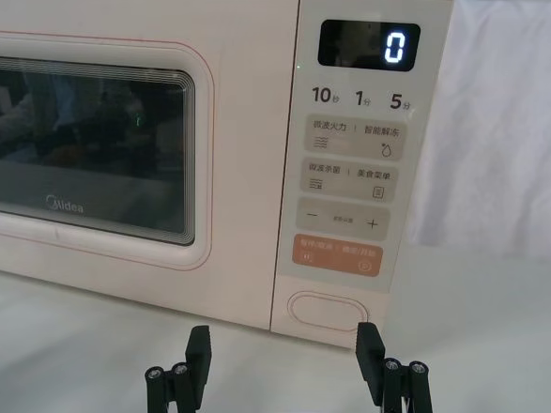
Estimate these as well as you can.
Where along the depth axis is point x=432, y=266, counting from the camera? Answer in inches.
Around 17.0 in.
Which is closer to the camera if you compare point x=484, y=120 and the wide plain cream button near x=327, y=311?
The wide plain cream button near x=327, y=311 is closer.
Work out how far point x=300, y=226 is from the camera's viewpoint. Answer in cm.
Its depth is about 24.5 cm.
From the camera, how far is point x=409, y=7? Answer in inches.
About 7.5 in from the camera.
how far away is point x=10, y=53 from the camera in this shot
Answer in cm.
Somewhere near 25.1 cm.
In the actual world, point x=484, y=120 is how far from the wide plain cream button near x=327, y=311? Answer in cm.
Roughly 37.4 cm in a straight line.
